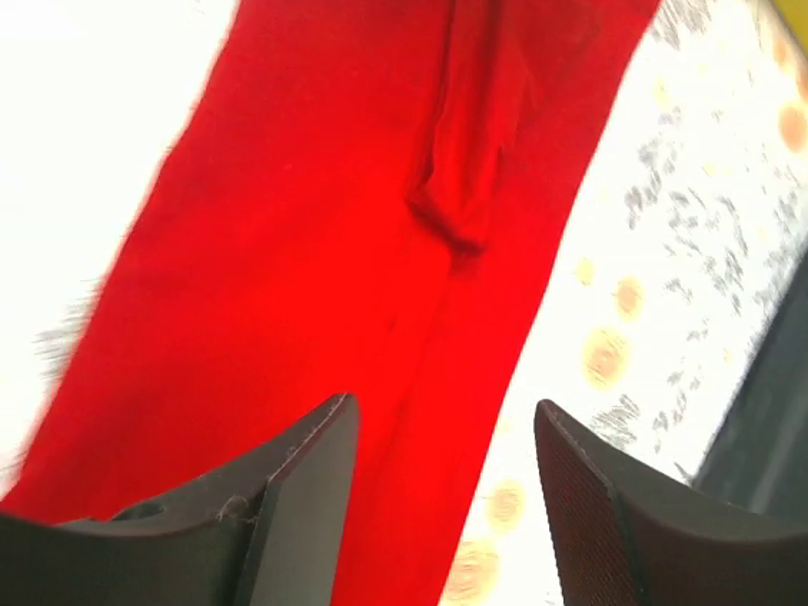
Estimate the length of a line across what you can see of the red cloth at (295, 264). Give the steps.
Real size ≈ 19.1 cm
Edge pixels: (144, 209), (520, 347)
Size in pixels = sqrt((520 - 144)^2 + (347 - 209)^2) = 401 px
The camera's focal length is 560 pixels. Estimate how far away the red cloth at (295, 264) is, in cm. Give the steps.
Distance = focal length * real size / size in pixels = 560 * 19.1 / 401 = 26.7 cm
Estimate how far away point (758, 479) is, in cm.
40.0
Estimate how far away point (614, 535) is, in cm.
7.6
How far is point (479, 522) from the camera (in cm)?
29.6
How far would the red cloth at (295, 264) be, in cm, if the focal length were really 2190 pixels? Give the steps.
Distance = focal length * real size / size in pixels = 2190 * 19.1 / 401 = 104.3 cm
